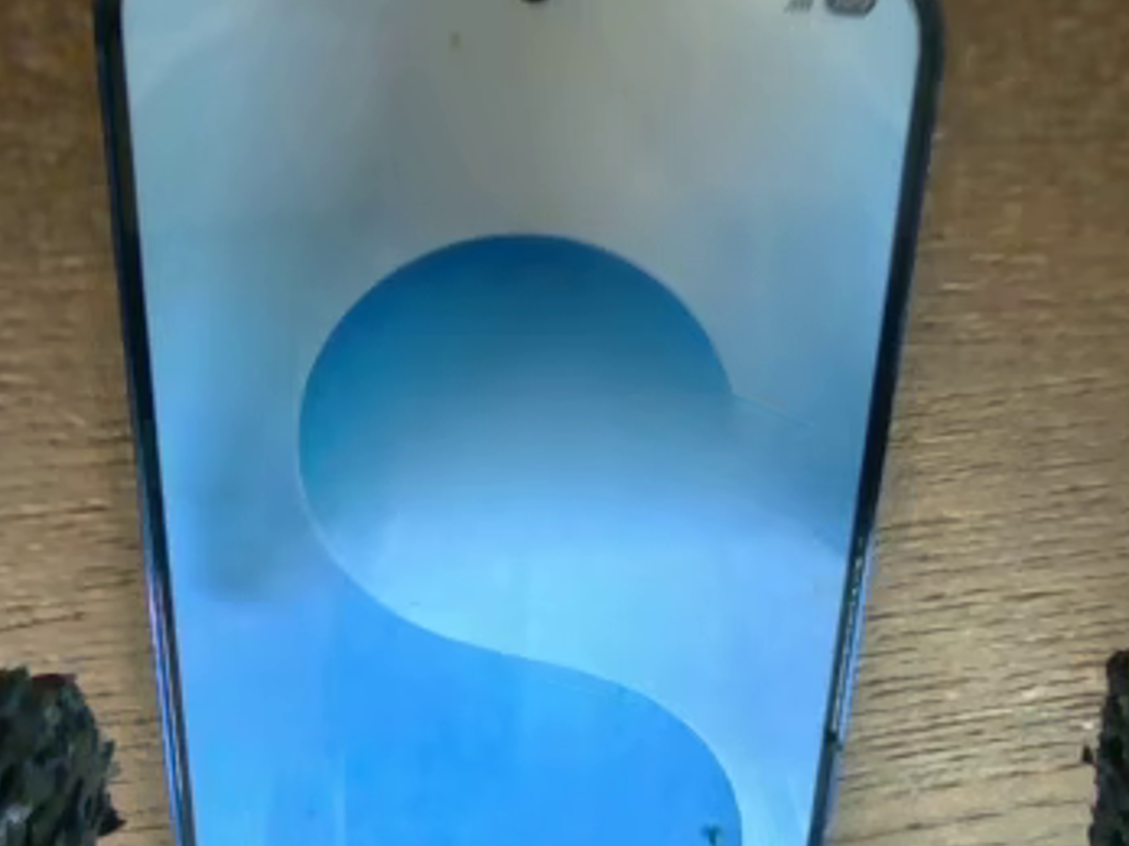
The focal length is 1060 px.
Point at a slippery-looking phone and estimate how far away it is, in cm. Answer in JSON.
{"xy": [522, 154], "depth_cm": 10.3}
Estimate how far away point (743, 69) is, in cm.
10.3
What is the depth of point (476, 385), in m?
0.11
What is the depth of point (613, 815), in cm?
12.8
